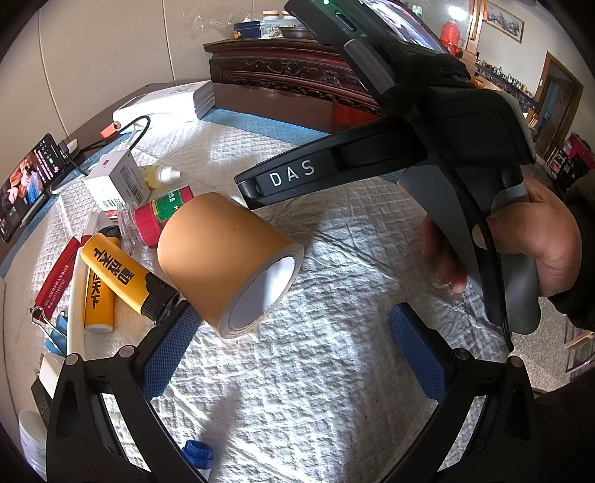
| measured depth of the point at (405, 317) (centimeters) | 9 |
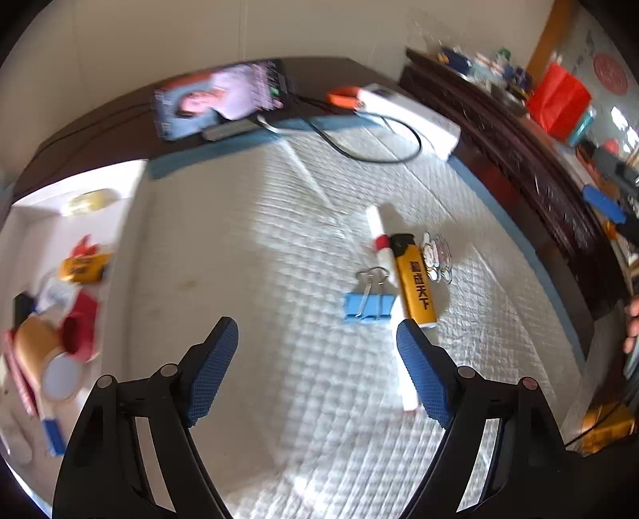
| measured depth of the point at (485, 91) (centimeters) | 42 |
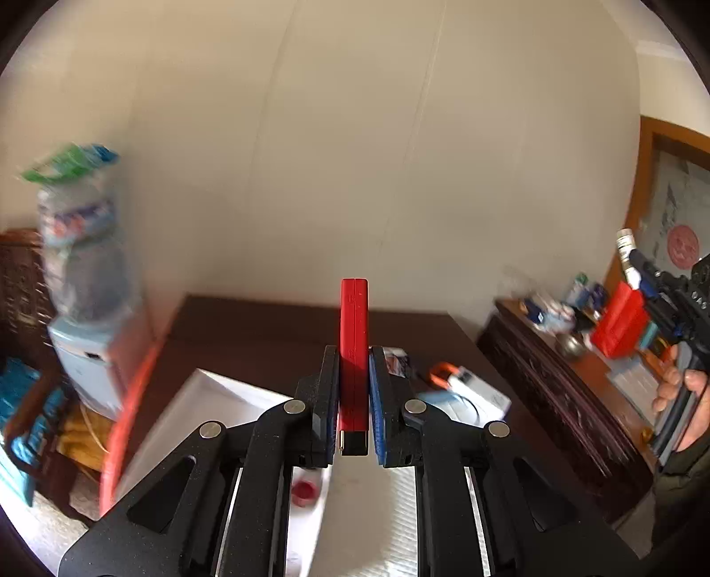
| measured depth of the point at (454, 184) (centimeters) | 73 |
